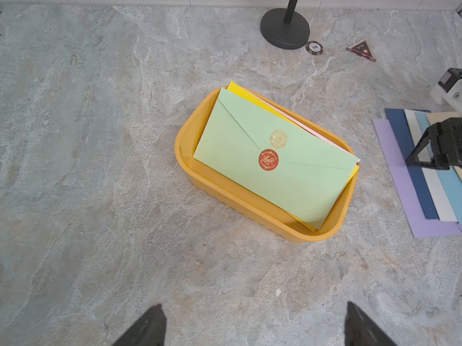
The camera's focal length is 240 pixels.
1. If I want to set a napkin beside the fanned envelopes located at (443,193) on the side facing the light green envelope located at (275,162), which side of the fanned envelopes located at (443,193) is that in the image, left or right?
left
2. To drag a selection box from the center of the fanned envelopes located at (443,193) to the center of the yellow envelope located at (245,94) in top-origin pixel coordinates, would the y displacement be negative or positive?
negative
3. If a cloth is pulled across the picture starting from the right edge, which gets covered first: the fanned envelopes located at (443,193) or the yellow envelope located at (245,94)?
the fanned envelopes
